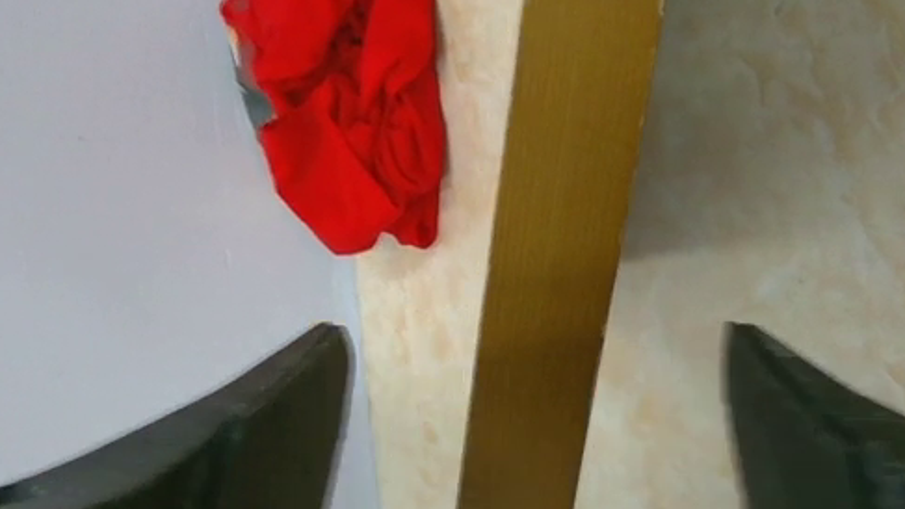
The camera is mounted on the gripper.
How far must you still advance to be level with the red cloth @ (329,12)? (Unit: centimetres)
38.0 centimetres forward.
Side offset from my fingertips to the red cloth? (Unit: centimetres)
Just about 13.9 centimetres to the left.
